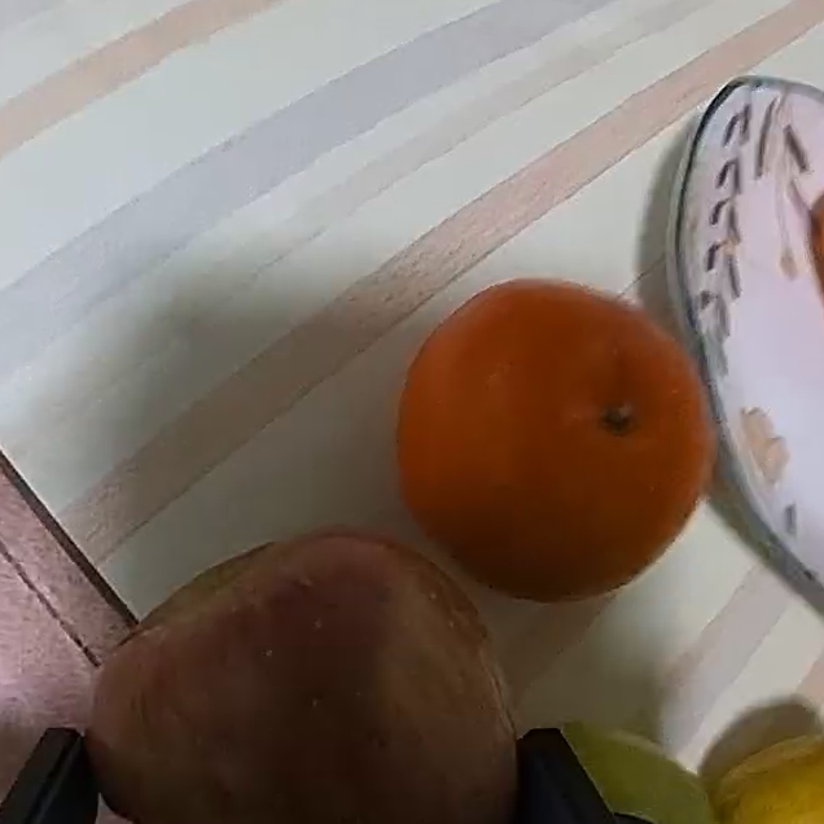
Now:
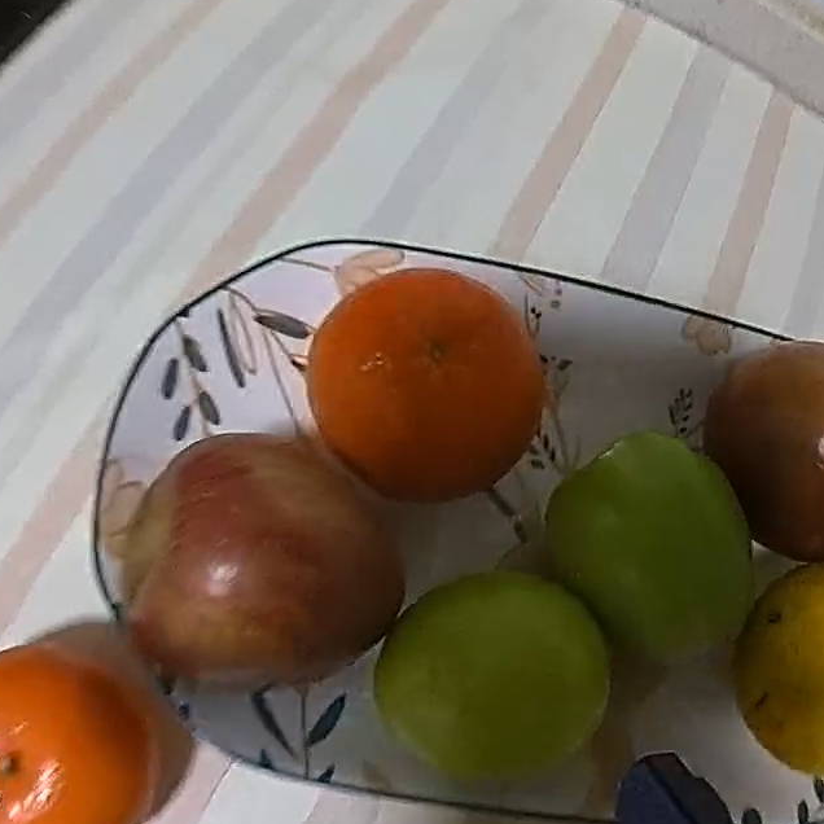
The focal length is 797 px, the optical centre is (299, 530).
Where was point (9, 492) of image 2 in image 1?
[500, 131]
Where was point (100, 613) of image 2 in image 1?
hidden
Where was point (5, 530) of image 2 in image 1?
[488, 166]
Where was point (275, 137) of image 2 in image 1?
out of view
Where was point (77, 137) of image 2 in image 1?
out of view
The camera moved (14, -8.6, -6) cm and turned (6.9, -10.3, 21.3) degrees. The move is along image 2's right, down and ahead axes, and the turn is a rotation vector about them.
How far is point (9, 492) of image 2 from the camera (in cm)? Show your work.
Match in image 1: (500, 131)
Lens distortion: too large to triangulate
Depth by eye: about 24.5 cm
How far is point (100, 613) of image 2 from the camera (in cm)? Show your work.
Match in image 1: hidden, so can't triangulate
Depth by eye: about 23.6 cm
